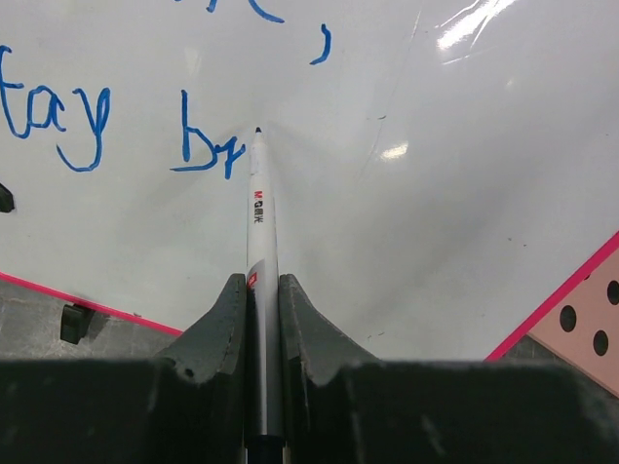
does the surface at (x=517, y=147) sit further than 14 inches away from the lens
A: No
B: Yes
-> A
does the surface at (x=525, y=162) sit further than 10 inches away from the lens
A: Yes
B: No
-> B
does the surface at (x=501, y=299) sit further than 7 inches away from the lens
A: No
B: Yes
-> B
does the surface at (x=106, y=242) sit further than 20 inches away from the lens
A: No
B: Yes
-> A
